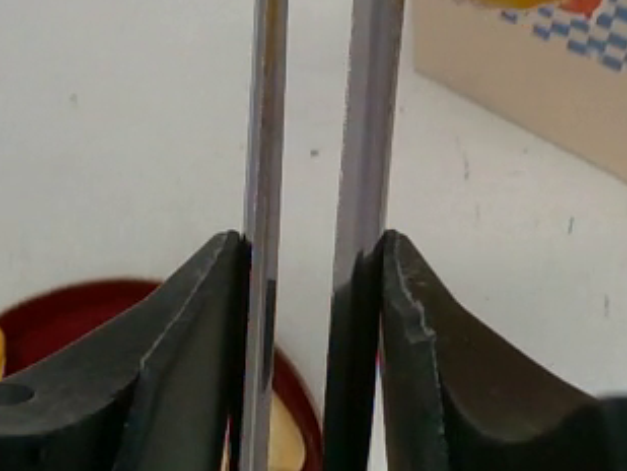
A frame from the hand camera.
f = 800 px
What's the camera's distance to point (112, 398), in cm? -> Its depth is about 7.3 cm.
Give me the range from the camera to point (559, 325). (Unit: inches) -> Roughly 20.1 in.
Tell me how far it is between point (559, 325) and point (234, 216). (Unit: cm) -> approx 23.6 cm
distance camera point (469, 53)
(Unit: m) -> Estimated at 0.543 m.
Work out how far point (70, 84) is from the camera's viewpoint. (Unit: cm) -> 65.1 cm, roughly.
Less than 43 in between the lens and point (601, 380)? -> yes
